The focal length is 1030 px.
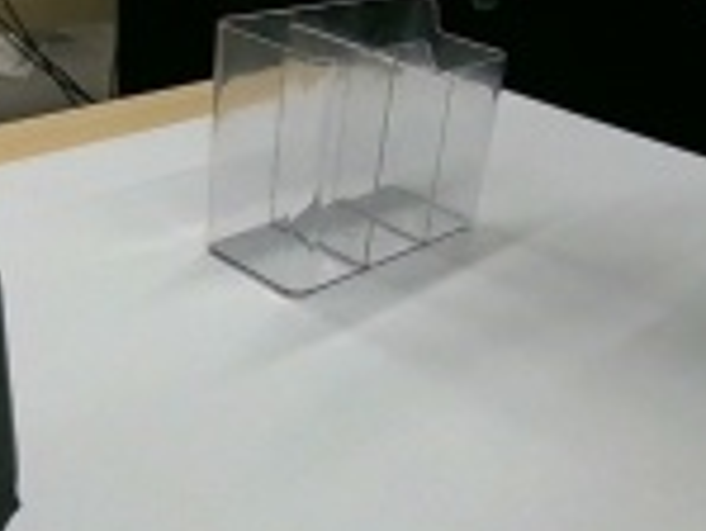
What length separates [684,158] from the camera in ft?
2.154

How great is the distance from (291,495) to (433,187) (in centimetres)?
18.8

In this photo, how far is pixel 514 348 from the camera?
417 millimetres

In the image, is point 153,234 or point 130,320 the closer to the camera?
point 130,320

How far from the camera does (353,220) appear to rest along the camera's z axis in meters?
0.433

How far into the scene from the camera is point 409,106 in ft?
1.396

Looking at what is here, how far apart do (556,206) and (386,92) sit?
0.591ft

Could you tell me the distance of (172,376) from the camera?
36.8 centimetres

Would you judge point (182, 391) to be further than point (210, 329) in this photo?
No

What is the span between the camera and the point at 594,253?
509 mm

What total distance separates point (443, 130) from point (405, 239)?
2.05 inches

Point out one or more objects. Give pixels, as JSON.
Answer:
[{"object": "clear box", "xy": [353, 135]}]

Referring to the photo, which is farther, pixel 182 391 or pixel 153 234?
pixel 153 234

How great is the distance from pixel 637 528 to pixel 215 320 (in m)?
0.175

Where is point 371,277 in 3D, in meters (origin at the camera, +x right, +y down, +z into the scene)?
(0.008, 0.005, 0.456)

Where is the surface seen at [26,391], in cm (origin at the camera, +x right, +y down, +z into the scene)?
(-11.2, 4.3, 35.0)

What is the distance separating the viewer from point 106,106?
0.653 metres

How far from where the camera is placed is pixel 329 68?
0.386 meters
